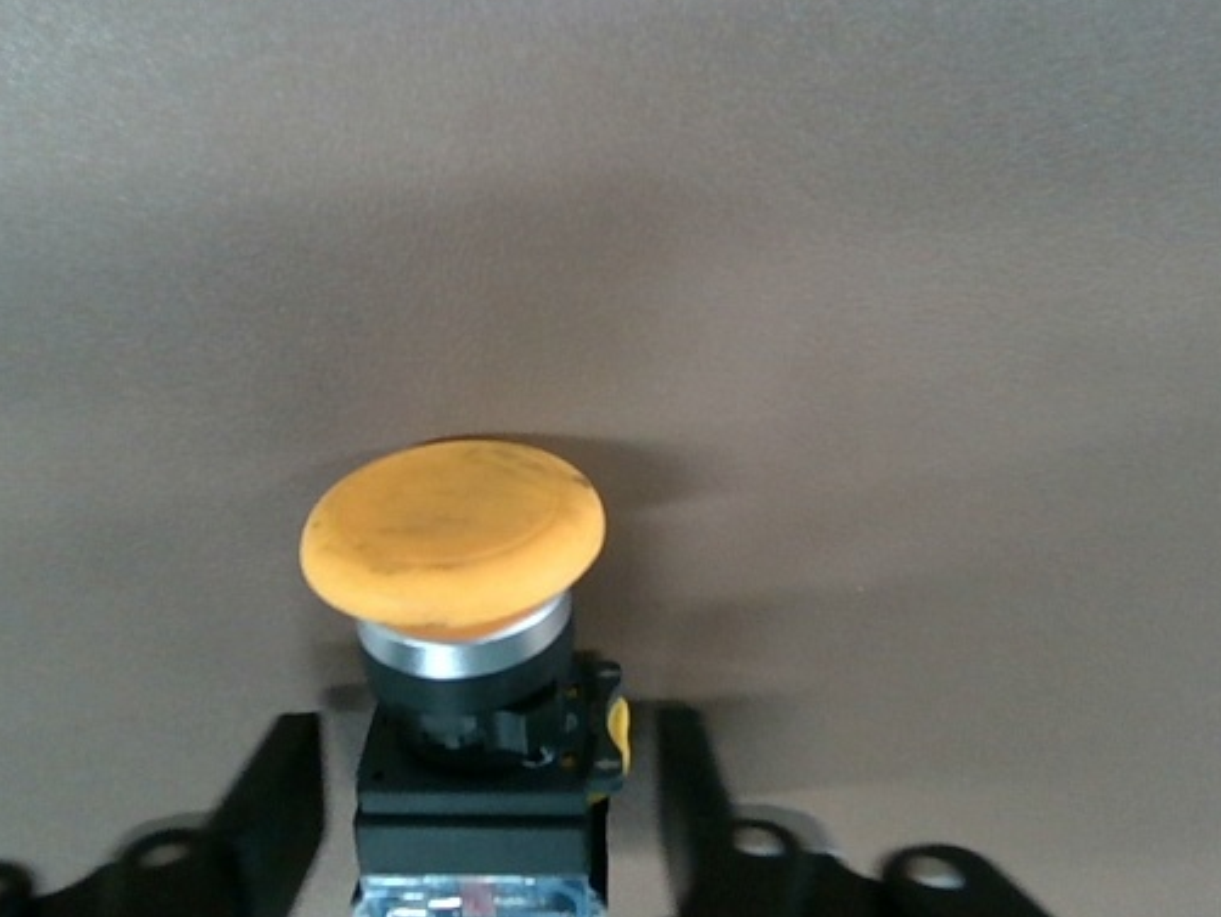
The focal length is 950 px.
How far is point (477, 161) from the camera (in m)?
0.122
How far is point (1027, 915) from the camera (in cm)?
9.8
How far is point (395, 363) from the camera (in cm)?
13.3
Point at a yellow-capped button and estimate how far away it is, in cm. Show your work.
Position in the image: (448, 538)
Opposite edges: (302, 539), (601, 539)
Span in the image = 601 - 302 = 299 px
Physical span ~ 3.7 cm
Distance = focal length * physical span / span in the image = 950 * 3.7 / 299 = 11.8 cm
